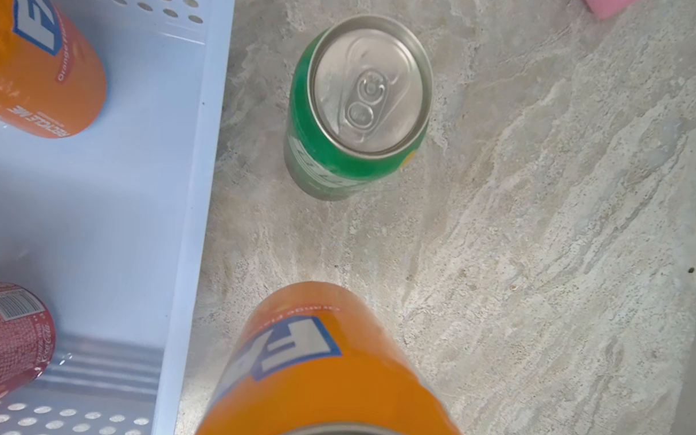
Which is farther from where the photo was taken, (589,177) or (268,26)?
(589,177)

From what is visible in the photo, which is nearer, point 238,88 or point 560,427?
point 238,88

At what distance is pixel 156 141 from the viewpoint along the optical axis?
257 millimetres

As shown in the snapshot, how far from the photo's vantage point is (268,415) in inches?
2.78

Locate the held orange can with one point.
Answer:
(326, 384)

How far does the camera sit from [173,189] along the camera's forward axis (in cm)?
25.8

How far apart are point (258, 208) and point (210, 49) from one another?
10.5cm

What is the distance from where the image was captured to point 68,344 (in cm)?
23.8

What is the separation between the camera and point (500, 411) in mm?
299

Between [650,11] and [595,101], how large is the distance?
3.12 inches

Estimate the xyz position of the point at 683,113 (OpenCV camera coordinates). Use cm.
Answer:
(26.9, -7.4, 34.2)

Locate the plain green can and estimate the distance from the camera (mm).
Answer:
(356, 109), 172 mm

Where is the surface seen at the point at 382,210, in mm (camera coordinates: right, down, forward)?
(24, -2, 288)

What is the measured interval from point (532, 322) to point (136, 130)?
1.045 ft

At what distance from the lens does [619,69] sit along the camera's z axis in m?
0.331

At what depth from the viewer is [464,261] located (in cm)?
29.9

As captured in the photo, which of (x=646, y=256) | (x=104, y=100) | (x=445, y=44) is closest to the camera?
(x=104, y=100)

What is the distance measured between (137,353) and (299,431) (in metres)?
0.231

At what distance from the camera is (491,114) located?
0.309m
